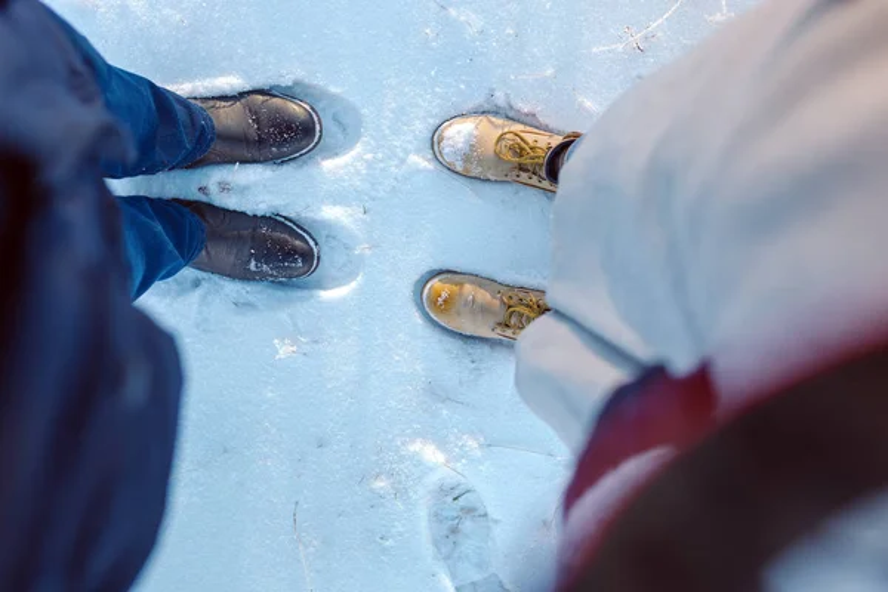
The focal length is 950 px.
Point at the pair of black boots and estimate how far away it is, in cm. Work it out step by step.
Location: (256, 145)
Edges: (253, 278), (261, 92)
Apparent span = sqrt((261 - 253)^2 + (278 - 92)^2) = 186 px
True span ≈ 29.3 cm
Distance from the camera = focal length * true span / apparent span = 950 * 29.3 / 186 = 149.7 cm
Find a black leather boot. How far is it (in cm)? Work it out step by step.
Location: (253, 244)
Edges: (175, 200), (318, 261)
Apparent span = sqrt((318 - 175)^2 + (261 - 200)^2) = 155 px
True span ≈ 24.6 cm
Distance from the camera = focal length * true span / apparent span = 950 * 24.6 / 155 = 150.8 cm
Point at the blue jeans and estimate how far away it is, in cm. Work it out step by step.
Location: (154, 154)
Edges: (56, 15), (172, 276)
Apparent span = sqrt((172 - 56)^2 + (276 - 15)^2) = 286 px
True span ≈ 38.3 cm
Distance from the camera = focal length * true span / apparent span = 950 * 38.3 / 286 = 127.2 cm
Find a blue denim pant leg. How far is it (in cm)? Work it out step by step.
Location: (147, 117)
Edges: (48, 9), (191, 162)
Apparent span = sqrt((191 - 48)^2 + (162 - 9)^2) = 209 px
True span ≈ 28.0 cm
Distance from the camera = focal length * true span / apparent span = 950 * 28.0 / 209 = 127.3 cm
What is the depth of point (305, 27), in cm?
149.3
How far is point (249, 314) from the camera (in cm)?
153.2
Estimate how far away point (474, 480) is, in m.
1.525
